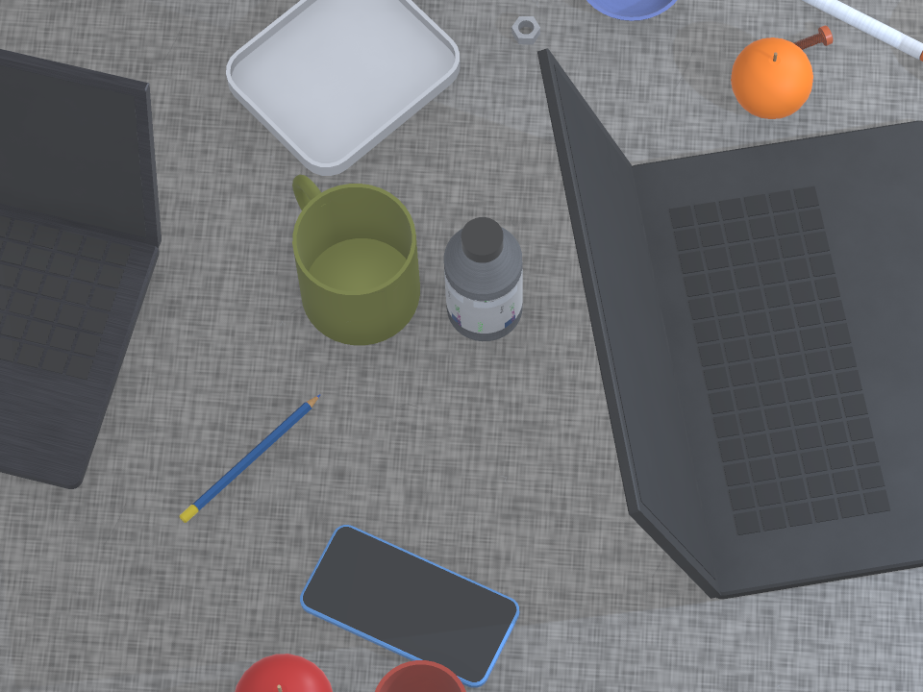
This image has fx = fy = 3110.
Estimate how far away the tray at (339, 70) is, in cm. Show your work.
Actual span ≈ 15.6 cm
Edges: (267, 129), (417, 7)
Span in the image = sqrt((417 - 267)^2 + (129 - 7)^2) = 193 px
Distance from the camera = focal length * actual span / span in the image = 3110 * 15.6 / 193 = 251.4 cm
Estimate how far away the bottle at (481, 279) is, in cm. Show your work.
Actual span ≈ 5.5 cm
Edges: (445, 279), (522, 279)
Span in the image = 522 - 445 = 77 px
Distance from the camera = focal length * actual span / span in the image = 3110 * 5.5 / 77 = 222.1 cm
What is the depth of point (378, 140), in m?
2.364
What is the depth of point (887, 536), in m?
2.221
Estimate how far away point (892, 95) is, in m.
2.375
